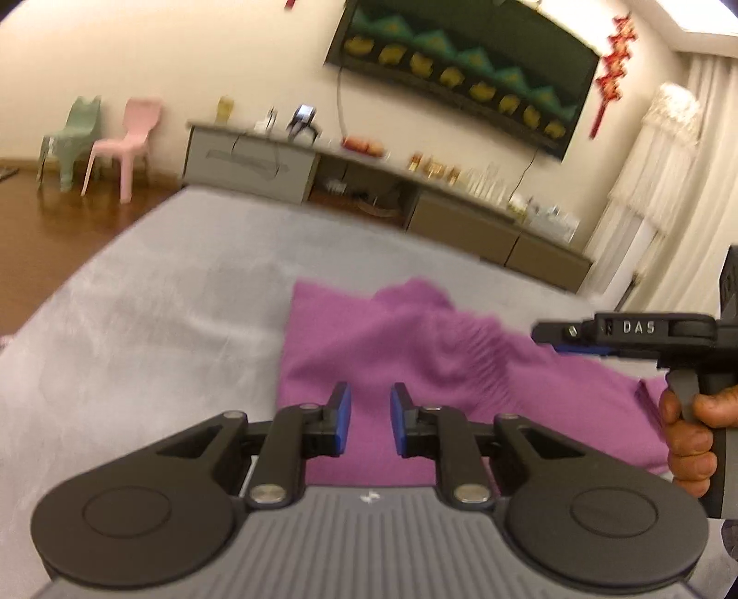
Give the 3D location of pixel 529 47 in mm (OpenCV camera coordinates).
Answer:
(864, -1451, 1297)

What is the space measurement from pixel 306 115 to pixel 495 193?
1091 mm

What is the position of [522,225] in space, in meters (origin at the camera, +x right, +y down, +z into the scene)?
(0.816, -0.476, 1.683)

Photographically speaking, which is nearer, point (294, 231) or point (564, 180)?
point (294, 231)

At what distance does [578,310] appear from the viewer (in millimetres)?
638

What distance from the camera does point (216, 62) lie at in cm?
136.5

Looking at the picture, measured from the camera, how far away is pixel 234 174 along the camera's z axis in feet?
4.723

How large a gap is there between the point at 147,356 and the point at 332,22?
1.892m

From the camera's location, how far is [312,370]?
0.237m

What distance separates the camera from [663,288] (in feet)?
5.222

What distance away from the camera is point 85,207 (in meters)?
1.250

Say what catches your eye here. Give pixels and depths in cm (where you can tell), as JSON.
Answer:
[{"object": "grey bed", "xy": [139, 295], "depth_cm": 25.9}, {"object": "pink chair", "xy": [125, 143], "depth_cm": 135.9}, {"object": "long low cabinet", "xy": [380, 180]}, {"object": "purple garment", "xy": [414, 355]}, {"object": "green chair", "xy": [69, 138]}]

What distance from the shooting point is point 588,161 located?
5.792ft

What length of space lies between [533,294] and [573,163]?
1.795 meters

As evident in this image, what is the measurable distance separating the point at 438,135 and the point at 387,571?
78.48 inches

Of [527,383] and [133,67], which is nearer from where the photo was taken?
[527,383]

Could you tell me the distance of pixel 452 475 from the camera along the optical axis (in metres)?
0.066

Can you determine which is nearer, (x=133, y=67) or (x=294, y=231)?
(x=294, y=231)
